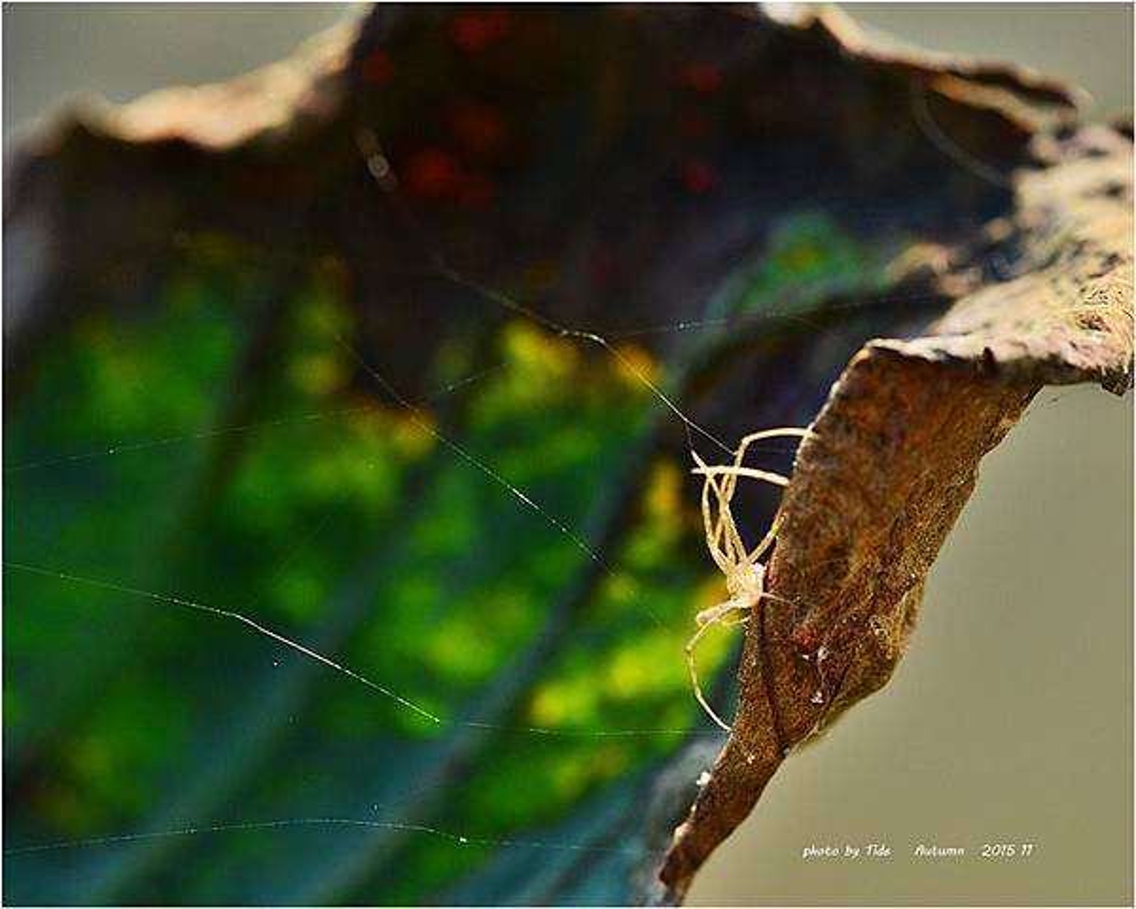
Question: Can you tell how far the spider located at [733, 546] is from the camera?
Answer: Roughly 0.147 meters from the viewpoint.

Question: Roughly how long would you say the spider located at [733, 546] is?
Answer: Around 0.020 meters long.

